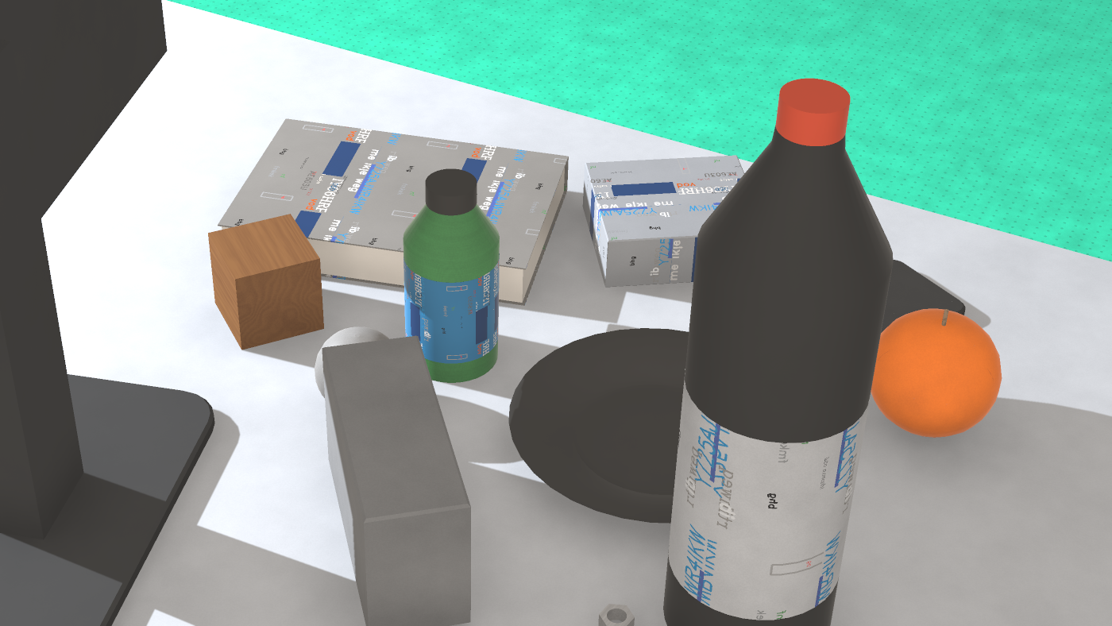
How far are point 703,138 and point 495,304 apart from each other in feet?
6.981

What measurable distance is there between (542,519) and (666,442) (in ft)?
0.314

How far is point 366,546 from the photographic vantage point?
2.910 ft

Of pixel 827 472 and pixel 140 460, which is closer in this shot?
pixel 827 472

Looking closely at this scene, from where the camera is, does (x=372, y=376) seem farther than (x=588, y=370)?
No

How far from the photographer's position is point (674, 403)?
1.082 metres

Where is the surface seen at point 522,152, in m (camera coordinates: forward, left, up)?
(1.257, 0.023, 0.111)

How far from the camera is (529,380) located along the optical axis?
3.522 feet

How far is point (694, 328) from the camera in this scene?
32.57 inches

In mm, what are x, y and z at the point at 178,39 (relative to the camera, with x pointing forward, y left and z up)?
(1435, 300, 217)

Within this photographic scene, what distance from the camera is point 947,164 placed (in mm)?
3125

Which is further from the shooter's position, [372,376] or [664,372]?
[664,372]

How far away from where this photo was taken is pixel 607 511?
3.228ft

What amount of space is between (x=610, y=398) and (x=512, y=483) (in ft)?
0.305

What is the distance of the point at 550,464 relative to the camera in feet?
3.345

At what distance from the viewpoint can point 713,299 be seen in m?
0.800
